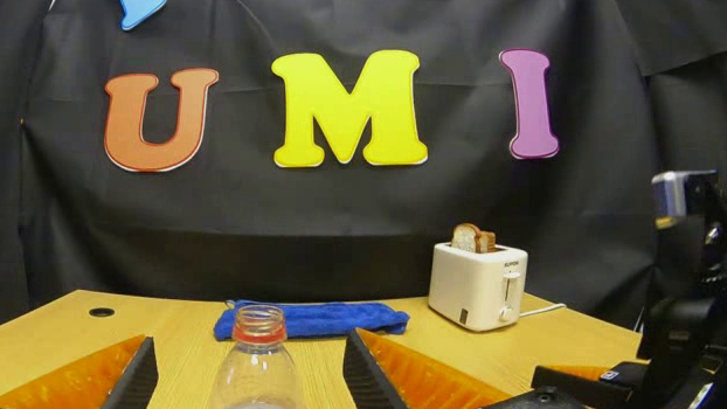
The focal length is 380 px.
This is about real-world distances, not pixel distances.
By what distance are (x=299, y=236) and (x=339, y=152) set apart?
0.661 ft

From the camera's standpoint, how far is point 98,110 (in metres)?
0.68

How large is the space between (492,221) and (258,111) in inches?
22.29

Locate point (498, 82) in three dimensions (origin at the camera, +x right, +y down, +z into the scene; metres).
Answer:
(0.330, -0.305, 0.790)

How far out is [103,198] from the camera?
65.2 cm

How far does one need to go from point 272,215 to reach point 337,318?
255mm

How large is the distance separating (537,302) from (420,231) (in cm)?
31.8

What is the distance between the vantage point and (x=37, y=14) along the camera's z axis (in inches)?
23.68

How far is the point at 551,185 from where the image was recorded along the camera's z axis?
823mm

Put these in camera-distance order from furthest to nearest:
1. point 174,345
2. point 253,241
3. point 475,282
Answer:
point 253,241, point 475,282, point 174,345

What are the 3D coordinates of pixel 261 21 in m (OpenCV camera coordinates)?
(-0.208, -0.475, 0.735)

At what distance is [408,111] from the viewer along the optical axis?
75.4 centimetres

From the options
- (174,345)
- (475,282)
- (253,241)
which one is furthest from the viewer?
(253,241)

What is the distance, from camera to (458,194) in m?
0.76

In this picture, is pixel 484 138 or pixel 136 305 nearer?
pixel 136 305

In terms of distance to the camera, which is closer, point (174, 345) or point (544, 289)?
point (174, 345)

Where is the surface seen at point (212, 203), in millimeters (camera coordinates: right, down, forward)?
(-295, 0, 689)

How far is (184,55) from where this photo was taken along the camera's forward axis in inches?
28.47

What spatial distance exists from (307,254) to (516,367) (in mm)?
450

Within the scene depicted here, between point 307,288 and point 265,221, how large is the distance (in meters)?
0.17

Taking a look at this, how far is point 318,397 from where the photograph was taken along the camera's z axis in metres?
0.38

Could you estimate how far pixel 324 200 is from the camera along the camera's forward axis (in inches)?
28.27

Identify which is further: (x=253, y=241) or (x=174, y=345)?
(x=253, y=241)
